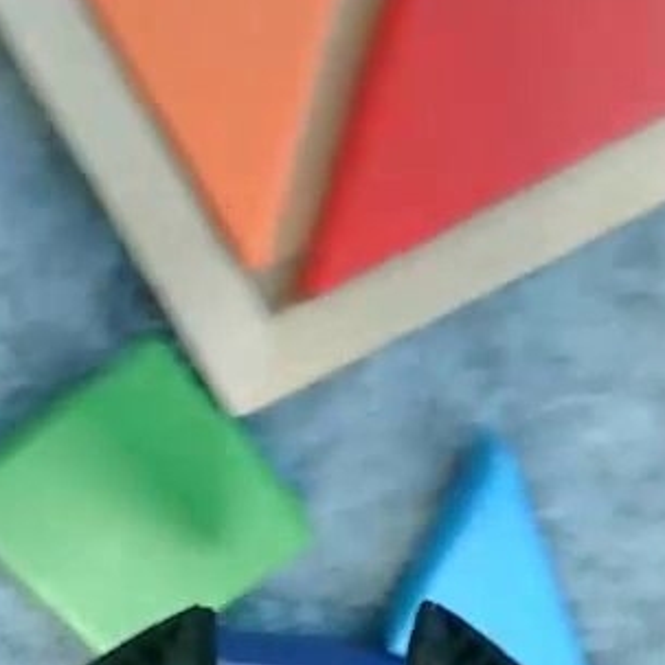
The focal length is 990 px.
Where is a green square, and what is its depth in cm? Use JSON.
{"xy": [132, 508], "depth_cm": 12.7}
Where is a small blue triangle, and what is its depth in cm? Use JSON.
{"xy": [483, 565], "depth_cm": 13.9}
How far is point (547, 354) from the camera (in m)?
0.133
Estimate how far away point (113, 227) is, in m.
0.123
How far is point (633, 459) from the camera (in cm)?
14.0
